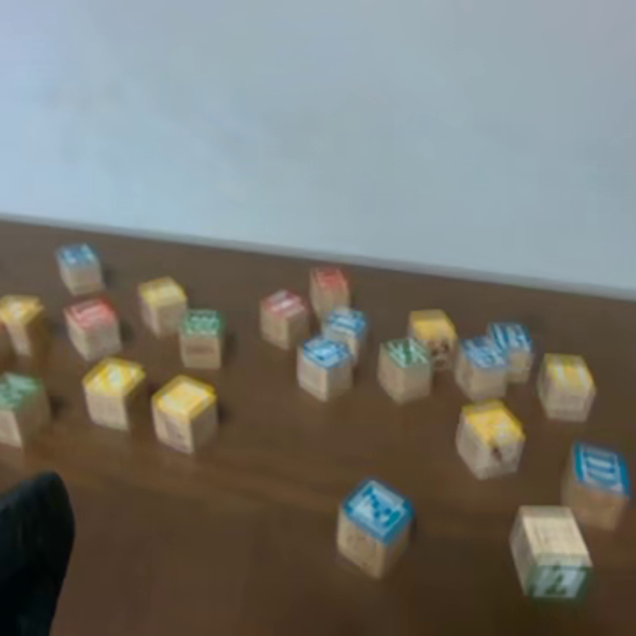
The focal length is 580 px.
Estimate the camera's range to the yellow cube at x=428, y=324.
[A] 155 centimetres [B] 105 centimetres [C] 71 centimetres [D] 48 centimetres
[D] 48 centimetres
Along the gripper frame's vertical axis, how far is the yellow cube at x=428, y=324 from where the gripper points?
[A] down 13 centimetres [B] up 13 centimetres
[A] down 13 centimetres
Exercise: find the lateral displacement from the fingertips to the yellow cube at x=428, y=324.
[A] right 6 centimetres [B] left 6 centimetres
[A] right 6 centimetres
